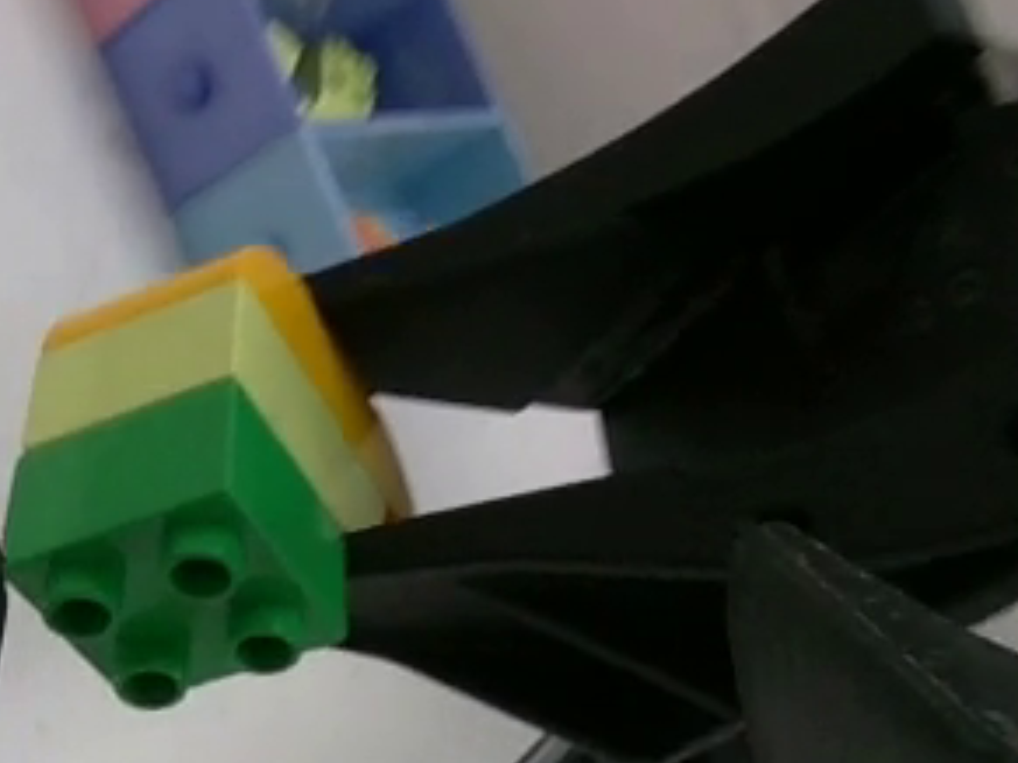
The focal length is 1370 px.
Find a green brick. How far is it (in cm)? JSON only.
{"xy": [169, 540], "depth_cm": 15.6}
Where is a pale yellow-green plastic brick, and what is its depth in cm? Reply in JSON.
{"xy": [215, 334], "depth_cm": 17.4}
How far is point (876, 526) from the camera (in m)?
0.167
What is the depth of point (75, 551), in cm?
15.8
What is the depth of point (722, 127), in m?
0.200
